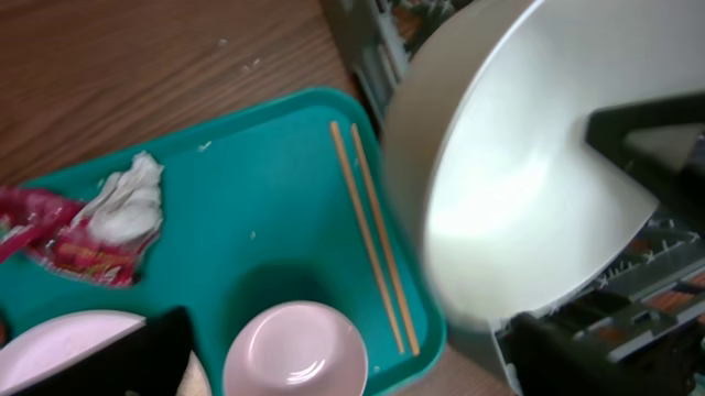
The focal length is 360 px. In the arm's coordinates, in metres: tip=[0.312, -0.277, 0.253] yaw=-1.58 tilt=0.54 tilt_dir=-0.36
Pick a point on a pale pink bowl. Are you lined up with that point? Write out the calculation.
Pale pink bowl: pixel (297, 355)
Where the gripper would land: (298, 245)
Error right in the image ≈ 0.001 m
Error up in the image ≈ -0.105 m
Image right, in the arm's axes = (cos(yaw), sin(yaw)) = (cos(-1.58), sin(-1.58)) = (-0.009, -1.000)
Image up, in the arm's axes = (-sin(yaw), cos(yaw)) = (1.000, -0.009)
Move = error right × image right + error up × image up = 0.001 × (-0.009, -1.000) + (-0.105) × (1.000, -0.009) = (-0.105, 0.000) m
New position = tip + move = (0.312, -0.277) + (-0.105, 0.000) = (0.207, -0.277) m
Length of the move = √((-0.105)² + 0.000²) = 0.105 m
Lined up (within 0.02 m)? 0.105 ≥ 0.02, so no
